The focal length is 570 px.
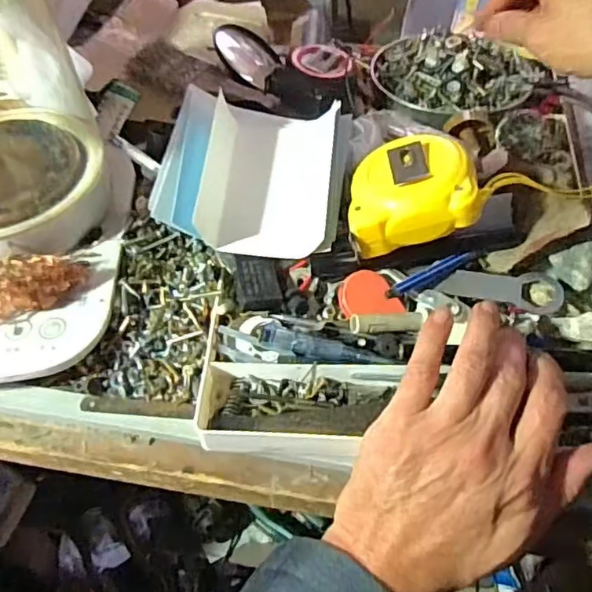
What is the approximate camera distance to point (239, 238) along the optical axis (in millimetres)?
382

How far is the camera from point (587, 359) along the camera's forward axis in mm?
346

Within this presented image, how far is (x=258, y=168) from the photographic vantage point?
41.0 centimetres

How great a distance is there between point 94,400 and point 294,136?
9.12 inches

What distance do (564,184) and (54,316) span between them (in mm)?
352

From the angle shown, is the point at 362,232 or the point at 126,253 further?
the point at 126,253

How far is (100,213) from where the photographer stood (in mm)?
417

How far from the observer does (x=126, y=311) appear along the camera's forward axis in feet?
1.25

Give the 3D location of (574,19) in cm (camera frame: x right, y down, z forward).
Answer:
(17.5, -17.4, 36.2)

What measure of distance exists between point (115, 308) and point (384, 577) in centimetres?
22.8

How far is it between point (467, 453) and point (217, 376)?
0.15 metres

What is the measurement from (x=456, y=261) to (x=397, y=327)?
65mm

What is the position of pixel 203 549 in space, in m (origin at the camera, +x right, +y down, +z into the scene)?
(-0.106, 0.291, 0.658)

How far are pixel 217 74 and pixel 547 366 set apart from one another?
0.36 meters

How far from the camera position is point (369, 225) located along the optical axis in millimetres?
343

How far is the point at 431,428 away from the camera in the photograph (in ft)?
0.93

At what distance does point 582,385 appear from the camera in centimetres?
32.9

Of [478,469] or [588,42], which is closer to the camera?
[478,469]

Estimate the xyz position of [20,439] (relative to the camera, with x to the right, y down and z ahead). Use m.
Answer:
(-0.173, 0.090, 0.361)

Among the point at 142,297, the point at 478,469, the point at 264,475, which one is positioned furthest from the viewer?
the point at 142,297

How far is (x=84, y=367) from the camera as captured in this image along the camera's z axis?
1.213ft

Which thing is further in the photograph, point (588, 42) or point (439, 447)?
point (588, 42)

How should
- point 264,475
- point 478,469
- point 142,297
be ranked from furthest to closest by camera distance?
point 142,297 → point 264,475 → point 478,469
